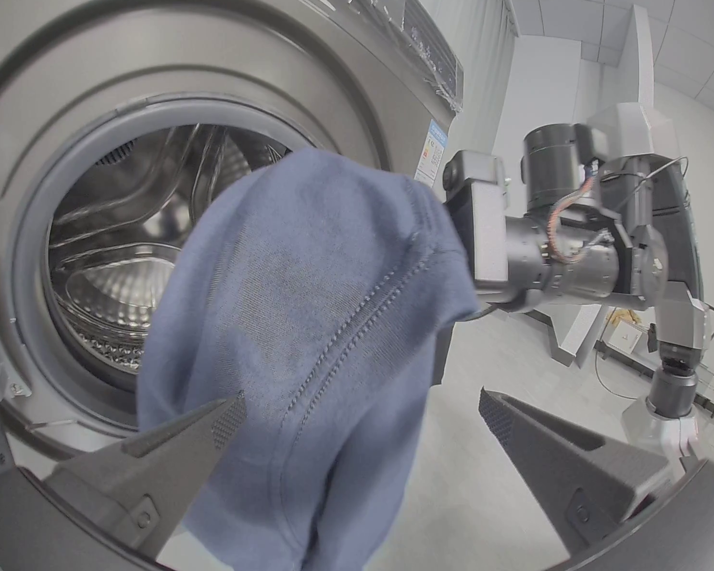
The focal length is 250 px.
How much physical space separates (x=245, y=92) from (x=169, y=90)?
0.052 m

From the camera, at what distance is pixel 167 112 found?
0.344 ft

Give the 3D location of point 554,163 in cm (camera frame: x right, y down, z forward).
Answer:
(13.6, -8.2, 13.1)

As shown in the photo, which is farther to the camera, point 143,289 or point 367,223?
point 143,289

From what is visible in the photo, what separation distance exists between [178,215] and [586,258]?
0.517 meters

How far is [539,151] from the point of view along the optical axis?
0.138 metres

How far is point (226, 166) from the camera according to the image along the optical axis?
0.387 meters

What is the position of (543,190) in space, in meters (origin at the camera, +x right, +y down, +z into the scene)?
(0.129, -0.064, 0.140)

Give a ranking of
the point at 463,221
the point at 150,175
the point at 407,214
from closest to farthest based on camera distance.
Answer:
the point at 407,214, the point at 463,221, the point at 150,175

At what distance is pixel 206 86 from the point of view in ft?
0.379

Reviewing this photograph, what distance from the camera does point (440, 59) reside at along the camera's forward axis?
23.5cm

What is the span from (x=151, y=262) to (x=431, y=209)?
478mm

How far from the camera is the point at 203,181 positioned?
363mm

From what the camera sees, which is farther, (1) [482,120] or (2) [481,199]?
(1) [482,120]

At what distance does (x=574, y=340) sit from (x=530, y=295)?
6.075 ft

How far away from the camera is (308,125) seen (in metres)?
0.184

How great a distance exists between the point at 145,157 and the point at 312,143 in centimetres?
30.9

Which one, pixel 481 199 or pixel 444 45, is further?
pixel 444 45

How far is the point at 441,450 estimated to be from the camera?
2.063 feet

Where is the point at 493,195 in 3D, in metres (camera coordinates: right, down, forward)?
(0.061, -0.040, 0.099)

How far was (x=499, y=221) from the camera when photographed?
0.099 m

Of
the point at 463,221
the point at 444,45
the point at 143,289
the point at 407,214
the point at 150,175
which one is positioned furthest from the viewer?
the point at 143,289

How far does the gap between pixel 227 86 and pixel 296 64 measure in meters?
0.060
